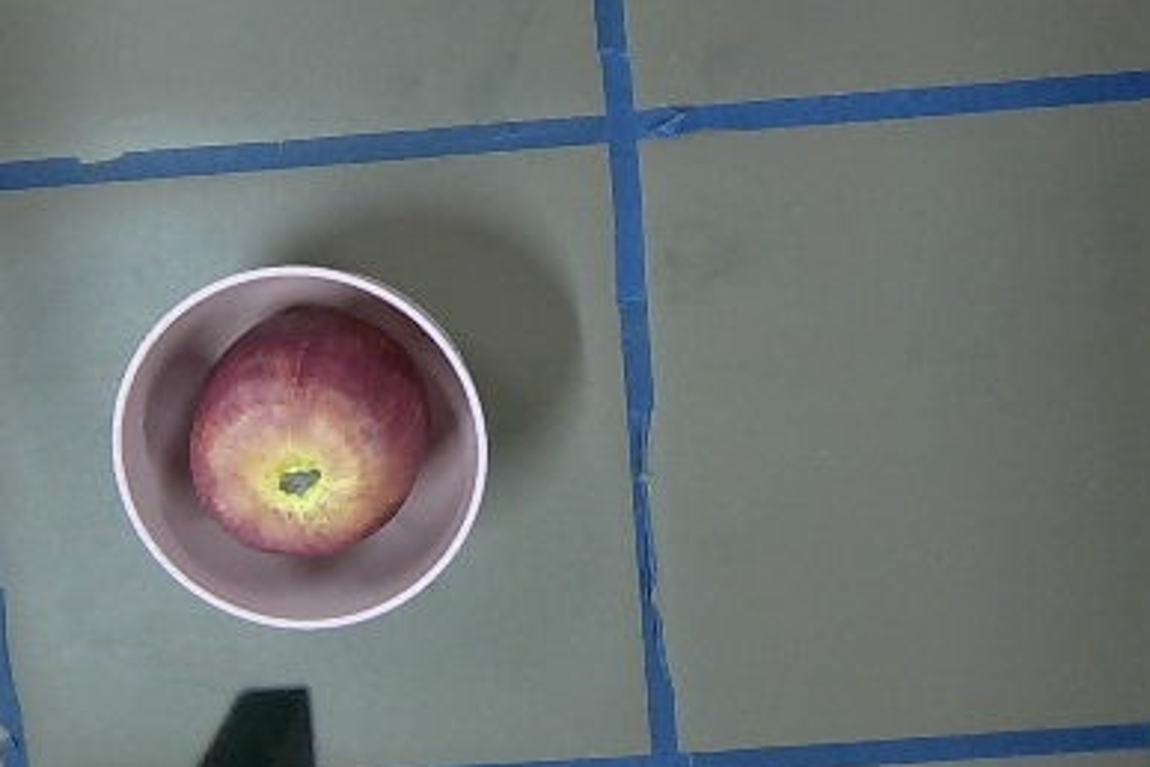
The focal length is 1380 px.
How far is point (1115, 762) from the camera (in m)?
0.50
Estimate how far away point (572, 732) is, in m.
0.51
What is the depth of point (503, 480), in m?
0.49
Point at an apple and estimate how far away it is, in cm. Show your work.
Position in the image: (310, 405)
Edges: (281, 551), (340, 314)
Span in the image = √((340 − 281)² + (551 − 314)²) = 244 px
Real span ≈ 7.7 cm
Depth = focal length × real span ÷ span in the image = 1380 × 7.7 ÷ 244 = 43.5 cm
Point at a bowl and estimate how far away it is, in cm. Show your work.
Position in the image: (277, 590)
Edges: (114, 447), (485, 447)
Span in the image = 485 − 114 = 371 px
Real span ≈ 12.0 cm
Depth = focal length × real span ÷ span in the image = 1380 × 12.0 ÷ 371 = 44.6 cm
